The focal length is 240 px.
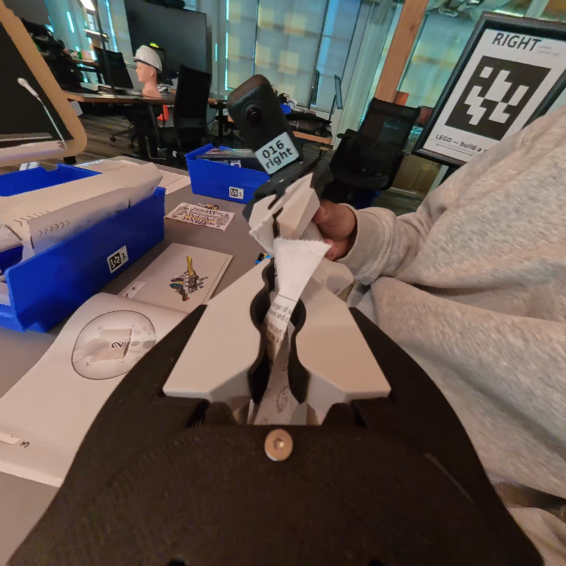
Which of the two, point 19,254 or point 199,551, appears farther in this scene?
point 19,254

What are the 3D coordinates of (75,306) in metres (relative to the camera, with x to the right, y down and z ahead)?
(-0.280, 0.031, 0.320)

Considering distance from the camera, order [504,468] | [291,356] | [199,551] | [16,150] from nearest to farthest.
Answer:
[199,551]
[291,356]
[504,468]
[16,150]

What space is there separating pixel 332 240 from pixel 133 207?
0.313 meters

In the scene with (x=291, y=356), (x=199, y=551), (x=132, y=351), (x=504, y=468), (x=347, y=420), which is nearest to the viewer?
(x=199, y=551)

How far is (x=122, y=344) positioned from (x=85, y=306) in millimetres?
71

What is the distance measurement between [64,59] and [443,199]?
2877 millimetres

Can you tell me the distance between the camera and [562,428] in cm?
15.6

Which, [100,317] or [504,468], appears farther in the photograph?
[100,317]

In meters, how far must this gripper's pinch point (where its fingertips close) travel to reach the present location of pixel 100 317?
0.265

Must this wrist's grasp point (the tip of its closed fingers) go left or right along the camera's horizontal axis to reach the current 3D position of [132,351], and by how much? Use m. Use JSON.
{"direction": "left", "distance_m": 0.174}

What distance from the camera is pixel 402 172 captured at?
13.453 feet

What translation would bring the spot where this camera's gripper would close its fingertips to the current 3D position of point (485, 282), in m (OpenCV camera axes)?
(0.202, 0.014, 0.085)

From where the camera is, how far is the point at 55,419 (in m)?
0.222

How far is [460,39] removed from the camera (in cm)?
472.9

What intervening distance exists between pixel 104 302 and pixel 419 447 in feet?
1.169

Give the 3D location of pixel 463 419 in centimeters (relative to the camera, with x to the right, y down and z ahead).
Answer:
(16.8, 12.8, 22.2)

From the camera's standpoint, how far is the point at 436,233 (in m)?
0.292

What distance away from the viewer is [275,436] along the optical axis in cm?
5.2

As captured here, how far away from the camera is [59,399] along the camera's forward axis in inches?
9.26

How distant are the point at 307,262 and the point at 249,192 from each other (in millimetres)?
649

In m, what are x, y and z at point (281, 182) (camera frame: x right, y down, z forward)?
(-0.002, -0.097, 0.229)

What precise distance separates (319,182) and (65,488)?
0.201 meters

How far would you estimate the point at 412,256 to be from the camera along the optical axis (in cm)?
34.0

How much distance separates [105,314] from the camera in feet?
0.953

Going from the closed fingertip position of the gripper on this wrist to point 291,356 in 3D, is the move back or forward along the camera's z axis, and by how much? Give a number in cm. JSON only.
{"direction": "back", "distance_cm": 7.4}
